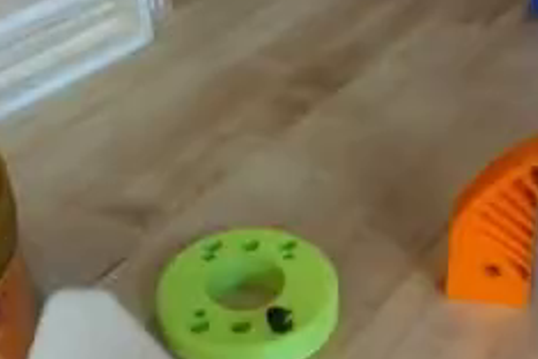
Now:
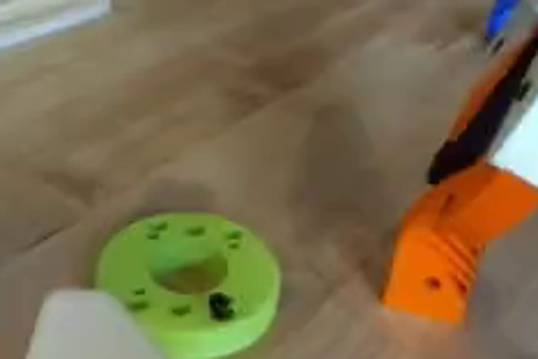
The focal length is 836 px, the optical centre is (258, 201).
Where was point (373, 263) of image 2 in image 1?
[432, 257]
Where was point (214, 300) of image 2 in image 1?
[273, 313]
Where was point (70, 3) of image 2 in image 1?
[113, 37]
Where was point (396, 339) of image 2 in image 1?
[461, 331]
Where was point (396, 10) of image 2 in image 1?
out of view
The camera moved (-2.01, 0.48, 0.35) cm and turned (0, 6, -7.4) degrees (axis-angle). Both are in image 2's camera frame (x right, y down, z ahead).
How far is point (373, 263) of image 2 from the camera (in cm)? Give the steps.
In image 1: (432, 257)
Lens distortion: small
With the camera's turn undone = (432, 257) rotated by (0, -6, 7.4) degrees = (334, 272)
Parallax in x = 334 - 373 = -39 px
Pixels from centre = 334 - 258 = 76 px
Depth = (focal length × move right - pixels from centre × move ahead) / parallax = (836 × (-2.01) - 76 × 0.35) / (-39) = (-1680.36 - 26.6) / (-39) = -1706.96 / (-39) = 43.8 cm
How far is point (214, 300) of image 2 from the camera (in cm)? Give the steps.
In image 1: (273, 313)
Lens distortion: small
With the camera's turn undone = (273, 313) rotated by (0, -6, 7.4) degrees = (171, 309)
Parallax in x = 171 - 214 = -43 px
Pixels from centre = 171 - 258 = -87 px
Depth = (focal length × move right - pixels from centre × move ahead) / parallax = (836 × (-2.01) - (-87) × 0.35) / (-43) = (-1680.36 - (-30.45)) / (-43) = -1649.91 / (-43) = 38.4 cm
